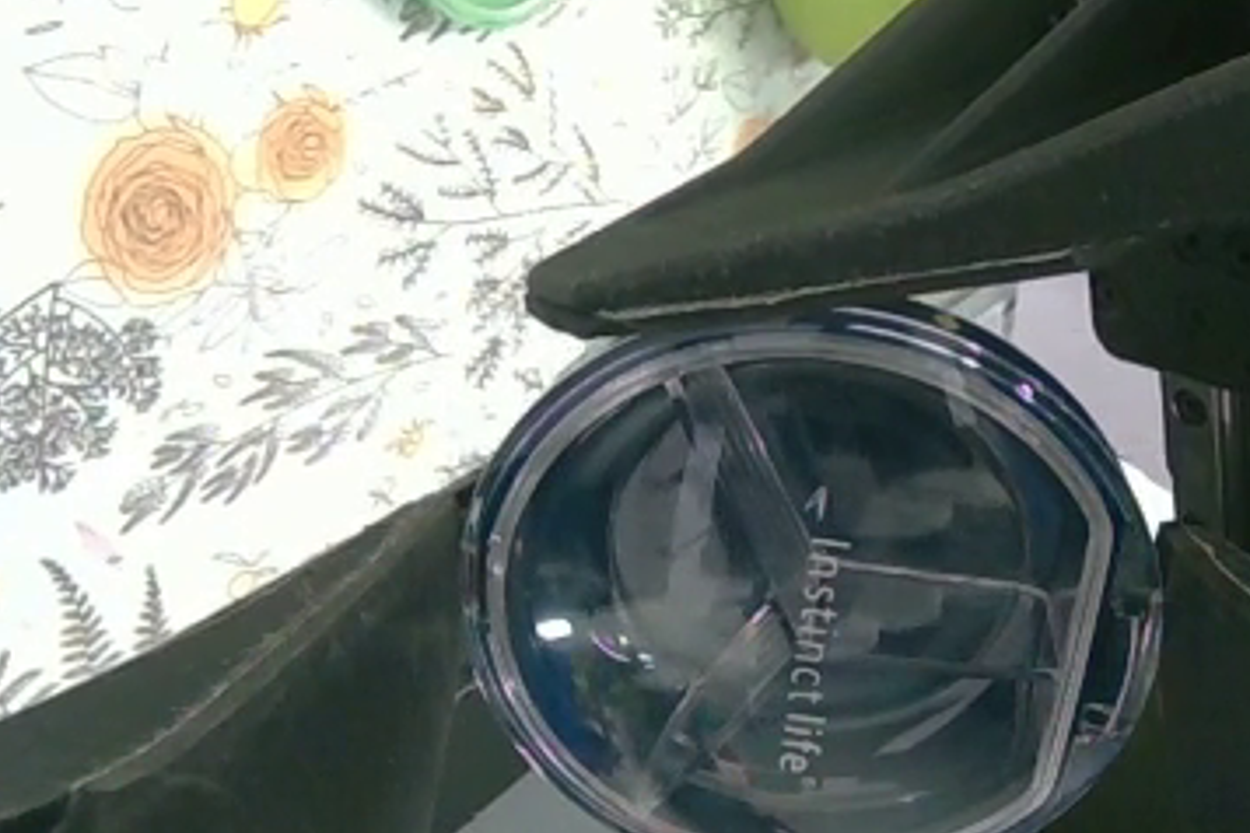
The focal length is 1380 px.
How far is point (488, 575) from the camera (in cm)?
14.4
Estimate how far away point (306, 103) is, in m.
0.339
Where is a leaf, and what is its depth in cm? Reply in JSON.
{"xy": [75, 82], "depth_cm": 28.6}
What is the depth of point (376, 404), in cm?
38.7
